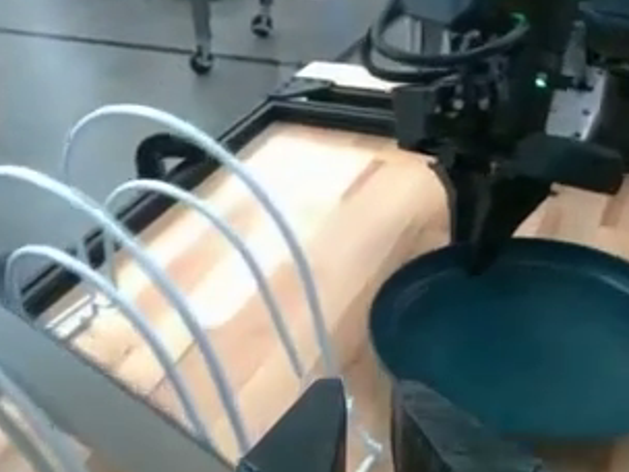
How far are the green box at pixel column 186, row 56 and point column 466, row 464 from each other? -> I can't spot any green box.
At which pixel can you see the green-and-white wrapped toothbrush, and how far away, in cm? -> I can't find the green-and-white wrapped toothbrush in this picture.
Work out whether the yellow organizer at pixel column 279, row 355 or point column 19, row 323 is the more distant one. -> I can't answer that: there isn't a yellow organizer in the photo.
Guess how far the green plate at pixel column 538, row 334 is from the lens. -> From where the picture was taken, the green plate at pixel column 538, row 334 is about 43.8 centimeters away.
